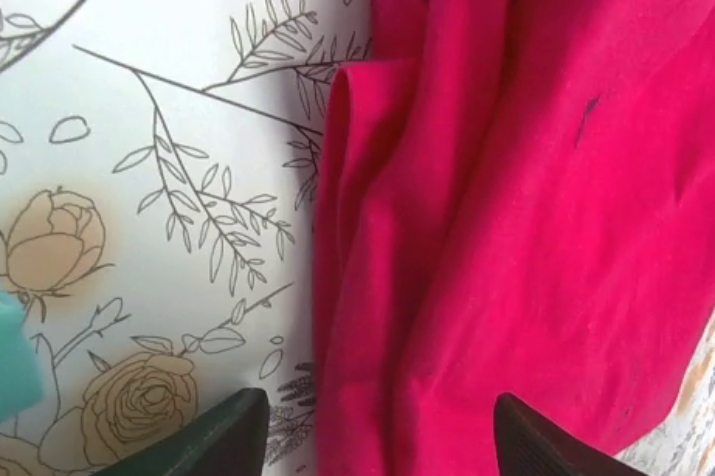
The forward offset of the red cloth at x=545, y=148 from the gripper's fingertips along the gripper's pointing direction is 38 mm.
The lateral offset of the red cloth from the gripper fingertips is 39 mm to the right.
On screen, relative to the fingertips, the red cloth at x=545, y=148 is higher.
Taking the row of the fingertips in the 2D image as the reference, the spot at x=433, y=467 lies below it.
